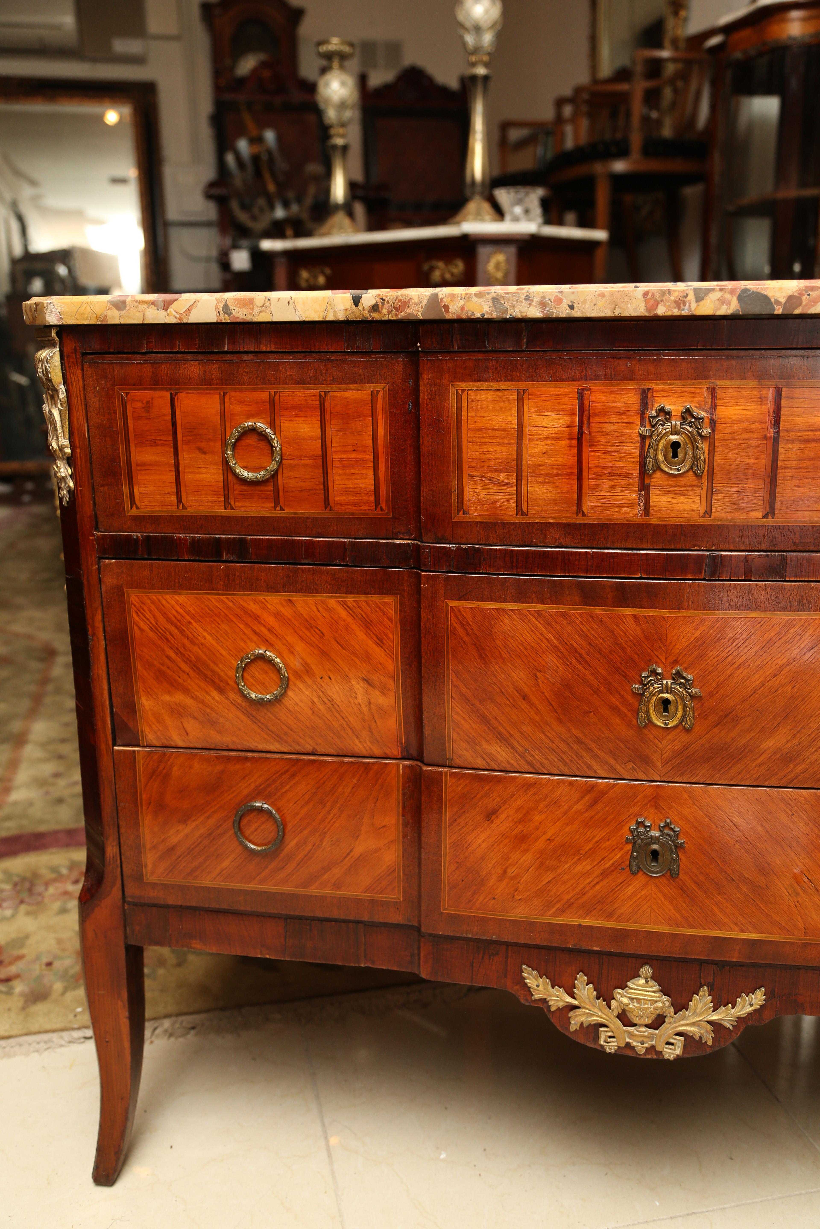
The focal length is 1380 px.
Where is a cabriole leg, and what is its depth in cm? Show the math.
Position in the image: (112, 1025)
Opposite edges: (102, 890), (114, 1180)
Size in the image = sqrt((114 - 102)^2 + (1180 - 890)^2) = 290 px
Real size: about 30.6 cm
Depth = focal length * real size / size in the image = 1380 * 30.6 / 290 = 145.6 cm
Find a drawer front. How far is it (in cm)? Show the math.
Position in the image: (290, 417)
Opposite edges: (89, 436), (416, 451)
Size in the image = sqrt((416 - 89)^2 + (451 - 436)^2) = 327 px
Real size: about 31.2 cm
Depth = focal length * real size / size in the image = 1380 * 31.2 / 327 = 131.7 cm
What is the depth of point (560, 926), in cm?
133.6
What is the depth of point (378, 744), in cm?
135.2
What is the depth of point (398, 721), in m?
1.34
